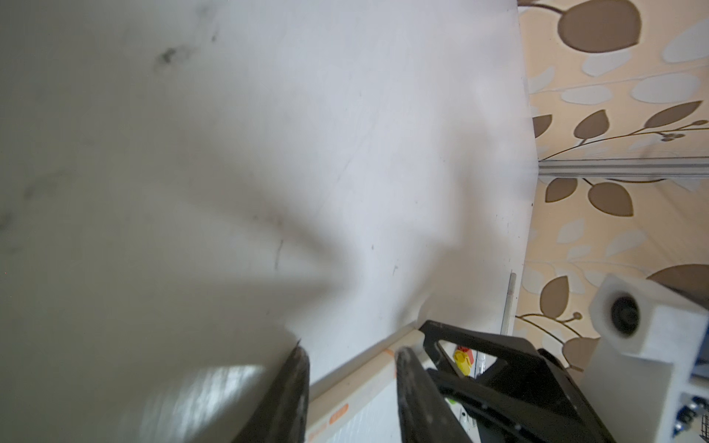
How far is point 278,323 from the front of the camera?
0.089m

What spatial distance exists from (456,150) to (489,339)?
0.427 feet

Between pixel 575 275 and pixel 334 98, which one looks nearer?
pixel 334 98

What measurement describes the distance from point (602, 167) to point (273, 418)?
88.0 centimetres

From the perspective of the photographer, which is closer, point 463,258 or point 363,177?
point 363,177

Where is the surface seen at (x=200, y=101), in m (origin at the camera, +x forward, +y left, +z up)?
(0.062, 0.039, 0.028)

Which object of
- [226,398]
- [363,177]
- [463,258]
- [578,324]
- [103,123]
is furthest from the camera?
[578,324]

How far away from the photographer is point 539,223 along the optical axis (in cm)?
70.6

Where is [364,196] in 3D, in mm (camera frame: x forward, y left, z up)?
(114, -5, 11)

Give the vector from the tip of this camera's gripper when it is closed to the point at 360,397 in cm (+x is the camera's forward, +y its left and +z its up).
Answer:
(2.6, -0.4, -2.9)

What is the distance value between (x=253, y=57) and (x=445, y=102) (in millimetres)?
140

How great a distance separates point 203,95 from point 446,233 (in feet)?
0.598

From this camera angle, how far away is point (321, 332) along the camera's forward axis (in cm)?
10.6

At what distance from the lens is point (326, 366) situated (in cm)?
11.1

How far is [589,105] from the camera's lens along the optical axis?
465 mm

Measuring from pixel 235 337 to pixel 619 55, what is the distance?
578 millimetres

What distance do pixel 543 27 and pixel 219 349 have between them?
1.655 ft

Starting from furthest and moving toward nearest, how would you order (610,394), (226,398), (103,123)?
(610,394) > (226,398) > (103,123)

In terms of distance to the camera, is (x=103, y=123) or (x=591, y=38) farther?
(x=591, y=38)

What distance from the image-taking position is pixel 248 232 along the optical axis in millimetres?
76

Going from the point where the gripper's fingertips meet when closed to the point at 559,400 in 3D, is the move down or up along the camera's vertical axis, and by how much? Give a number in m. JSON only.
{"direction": "down", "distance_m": 0.047}

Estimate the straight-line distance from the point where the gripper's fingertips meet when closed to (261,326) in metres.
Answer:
0.037

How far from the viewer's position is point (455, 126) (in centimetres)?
18.8

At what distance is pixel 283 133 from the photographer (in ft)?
0.263

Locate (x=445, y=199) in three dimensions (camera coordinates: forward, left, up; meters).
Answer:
(0.189, -0.071, 0.016)

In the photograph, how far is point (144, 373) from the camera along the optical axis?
0.199 ft

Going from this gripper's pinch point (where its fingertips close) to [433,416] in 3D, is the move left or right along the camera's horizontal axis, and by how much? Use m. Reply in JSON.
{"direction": "right", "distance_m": 0.021}
